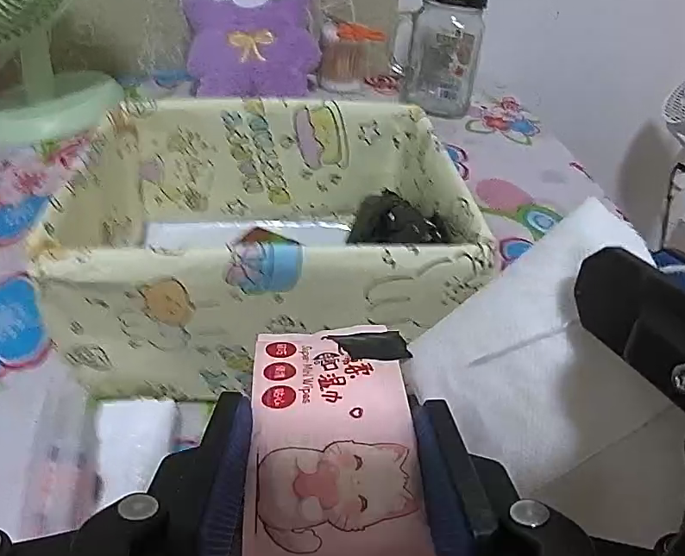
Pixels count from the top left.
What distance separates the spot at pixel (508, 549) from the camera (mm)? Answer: It's 72 mm away.
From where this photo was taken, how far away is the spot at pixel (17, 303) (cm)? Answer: Around 29.5 cm.
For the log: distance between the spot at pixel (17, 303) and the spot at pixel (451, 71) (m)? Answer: My estimate is 0.463 m.
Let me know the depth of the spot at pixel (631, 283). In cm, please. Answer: 9.0 cm or so.
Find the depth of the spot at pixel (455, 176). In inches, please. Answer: Its depth is about 10.0 in.
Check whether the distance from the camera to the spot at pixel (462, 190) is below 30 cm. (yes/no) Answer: yes
